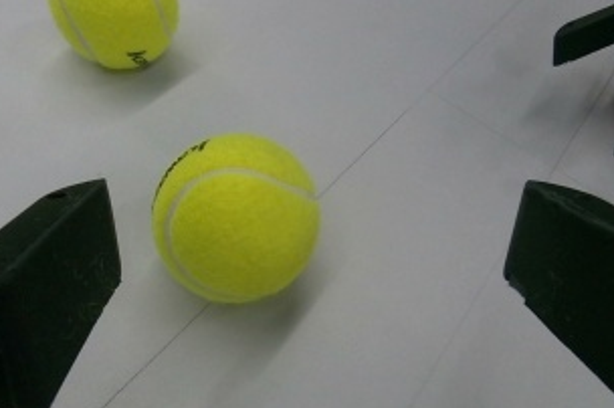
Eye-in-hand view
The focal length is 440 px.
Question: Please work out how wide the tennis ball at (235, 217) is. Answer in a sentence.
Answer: The tennis ball at (235, 217) has a width of 2.4 in.

